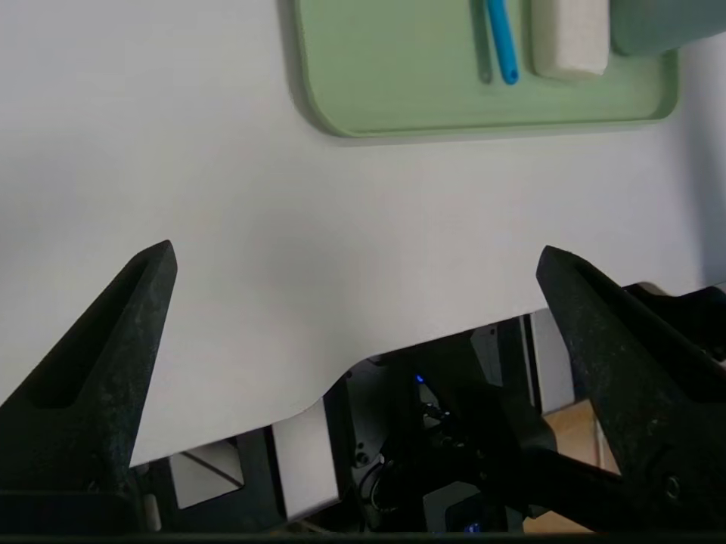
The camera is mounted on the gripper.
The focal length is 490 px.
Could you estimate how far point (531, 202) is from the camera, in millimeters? ~398 millimeters
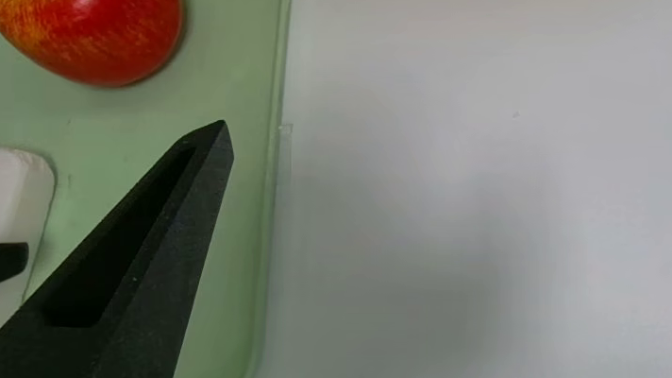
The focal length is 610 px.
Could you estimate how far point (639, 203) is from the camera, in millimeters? ~250 millimeters
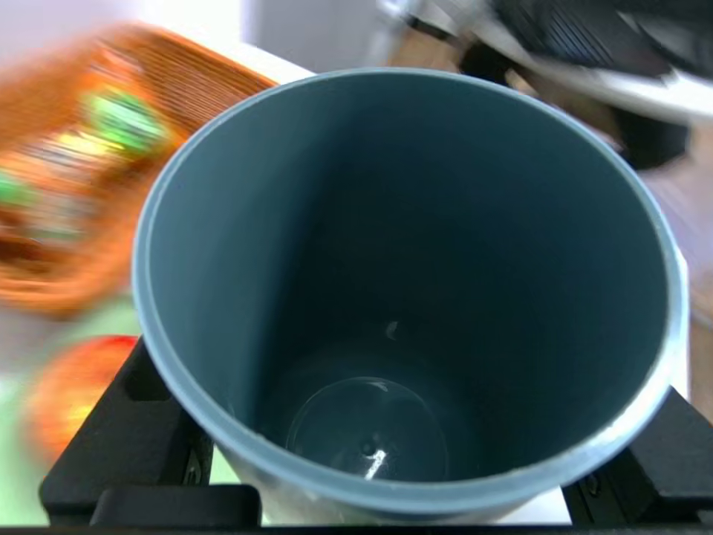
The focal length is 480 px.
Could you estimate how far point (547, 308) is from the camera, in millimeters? ~117 millimeters
